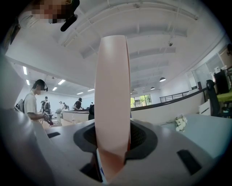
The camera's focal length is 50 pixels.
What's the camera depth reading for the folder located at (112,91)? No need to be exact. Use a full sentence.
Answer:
The camera is separated from the folder located at (112,91) by 7 cm.
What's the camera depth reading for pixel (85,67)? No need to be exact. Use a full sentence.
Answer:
The camera is separated from pixel (85,67) by 267 cm.
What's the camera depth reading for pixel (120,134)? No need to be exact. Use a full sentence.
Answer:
The camera is separated from pixel (120,134) by 6 cm.
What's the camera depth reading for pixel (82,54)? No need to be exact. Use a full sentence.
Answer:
The camera is separated from pixel (82,54) by 222 cm.
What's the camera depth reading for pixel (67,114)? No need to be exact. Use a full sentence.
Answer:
The camera is separated from pixel (67,114) by 114 cm.
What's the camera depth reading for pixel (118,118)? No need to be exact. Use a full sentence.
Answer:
The camera is separated from pixel (118,118) by 7 cm.
